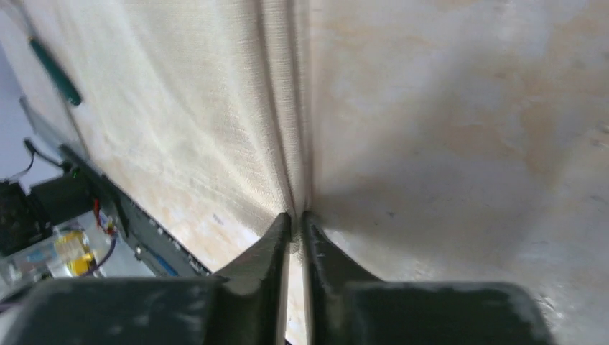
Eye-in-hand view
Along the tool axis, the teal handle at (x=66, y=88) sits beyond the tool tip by 19.3 cm.
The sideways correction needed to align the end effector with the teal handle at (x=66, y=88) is 24.2 cm to the left.
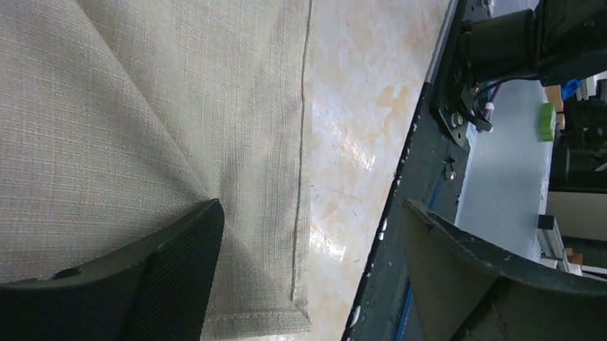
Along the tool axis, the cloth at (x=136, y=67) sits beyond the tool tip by 3.0 cm.
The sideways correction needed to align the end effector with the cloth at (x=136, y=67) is 6.5 cm to the left.
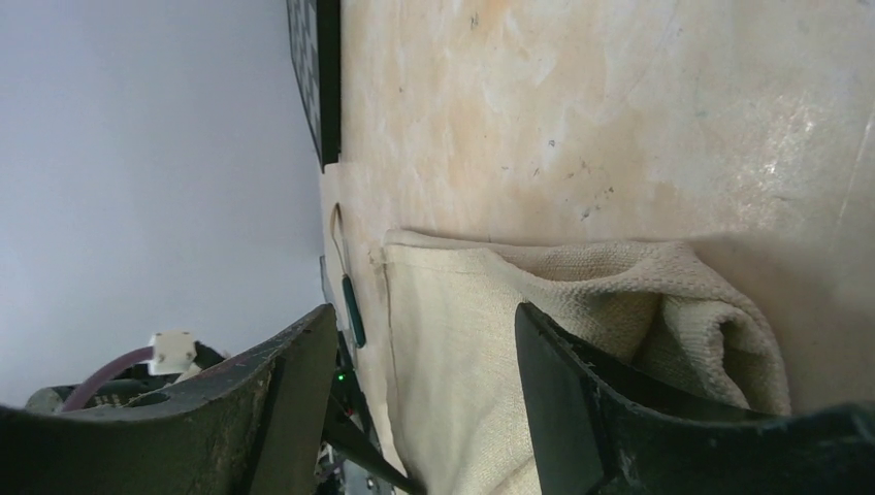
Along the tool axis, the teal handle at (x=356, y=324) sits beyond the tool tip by 18.1 cm.
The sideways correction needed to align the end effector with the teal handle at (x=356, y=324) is 8.7 cm to the left.
